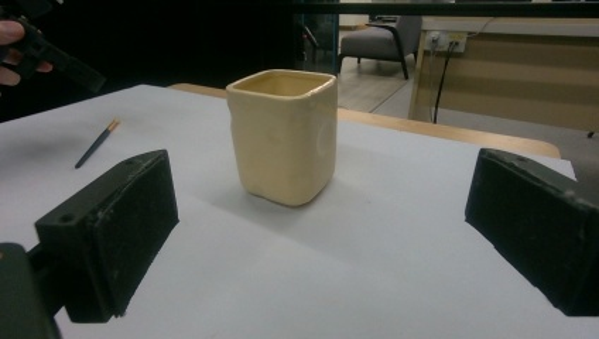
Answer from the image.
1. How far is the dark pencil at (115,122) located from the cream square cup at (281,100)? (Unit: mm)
Around 397mm
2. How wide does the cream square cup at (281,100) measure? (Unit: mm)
Around 97mm
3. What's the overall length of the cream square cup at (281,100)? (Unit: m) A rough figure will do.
Around 0.14m
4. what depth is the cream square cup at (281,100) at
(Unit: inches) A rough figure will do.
Around 9in
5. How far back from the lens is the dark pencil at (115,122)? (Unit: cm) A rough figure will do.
Around 51cm
